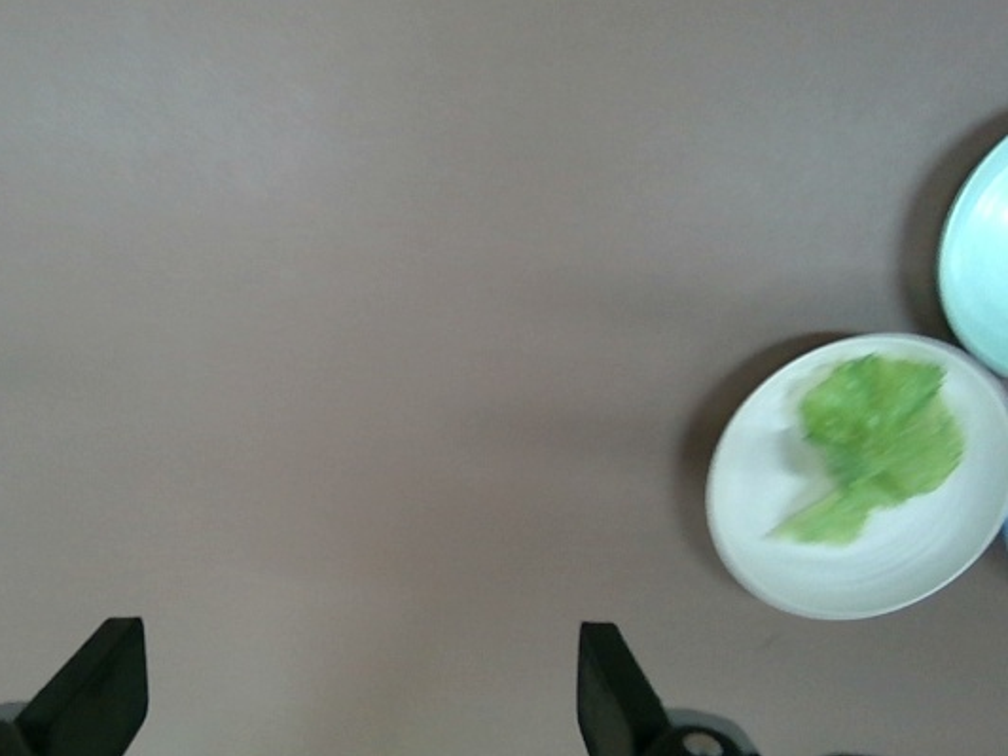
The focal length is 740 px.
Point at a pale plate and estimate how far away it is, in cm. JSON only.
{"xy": [918, 546], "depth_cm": 57.2}
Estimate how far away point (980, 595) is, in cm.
59.4
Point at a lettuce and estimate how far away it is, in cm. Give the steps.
Location: (883, 432)
Edges: (857, 538), (897, 360)
Span in pixels = sqrt((897 - 857)^2 + (538 - 360)^2) = 182 px
Real span ≈ 14.4 cm
Depth = focal length * real span / span in pixels = 740 * 14.4 / 182 = 58.5 cm
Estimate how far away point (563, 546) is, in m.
0.595
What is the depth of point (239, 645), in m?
0.627
